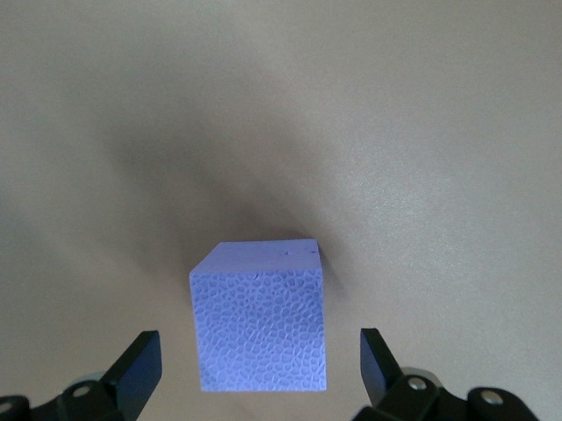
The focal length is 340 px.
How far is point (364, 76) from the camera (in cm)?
18.7
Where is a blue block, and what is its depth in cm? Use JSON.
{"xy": [256, 289], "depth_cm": 15.2}
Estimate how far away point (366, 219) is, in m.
0.199
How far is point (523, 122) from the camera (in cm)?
18.5
